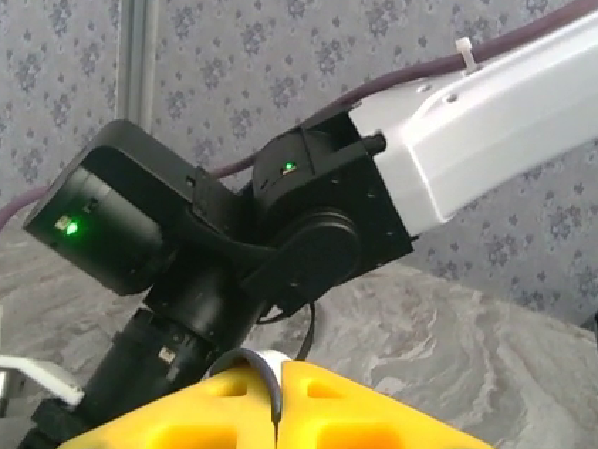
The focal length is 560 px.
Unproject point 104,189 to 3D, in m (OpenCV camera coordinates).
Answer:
(-0.087, -0.015, 0.243)

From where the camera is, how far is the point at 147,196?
24.8 centimetres

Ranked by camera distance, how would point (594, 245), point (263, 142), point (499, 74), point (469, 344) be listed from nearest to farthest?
point (499, 74), point (469, 344), point (594, 245), point (263, 142)

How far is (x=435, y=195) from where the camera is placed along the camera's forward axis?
25.4cm

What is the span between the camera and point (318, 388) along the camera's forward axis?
8.3 cm

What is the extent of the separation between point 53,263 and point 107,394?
401mm

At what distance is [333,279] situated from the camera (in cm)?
25.1

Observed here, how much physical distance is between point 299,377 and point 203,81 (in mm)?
794

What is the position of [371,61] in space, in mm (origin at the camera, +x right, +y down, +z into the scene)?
(95, -214, 728)

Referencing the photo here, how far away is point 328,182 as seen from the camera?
242 mm

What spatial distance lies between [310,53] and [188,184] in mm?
536

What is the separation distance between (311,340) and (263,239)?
13.29 inches

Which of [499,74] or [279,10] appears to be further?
[279,10]

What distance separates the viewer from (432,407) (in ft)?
1.757

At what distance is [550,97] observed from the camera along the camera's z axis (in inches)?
9.55

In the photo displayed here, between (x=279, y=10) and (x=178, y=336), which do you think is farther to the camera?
(x=279, y=10)

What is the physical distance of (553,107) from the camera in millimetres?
245

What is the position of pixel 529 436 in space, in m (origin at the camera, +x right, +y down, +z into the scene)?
(0.207, 0.191, 0.526)

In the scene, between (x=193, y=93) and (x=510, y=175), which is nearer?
(x=510, y=175)

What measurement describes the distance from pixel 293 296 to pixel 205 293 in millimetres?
45

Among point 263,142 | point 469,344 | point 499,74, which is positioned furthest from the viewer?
point 263,142

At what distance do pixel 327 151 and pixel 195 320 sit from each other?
102 mm

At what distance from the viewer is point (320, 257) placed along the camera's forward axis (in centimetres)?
24.4
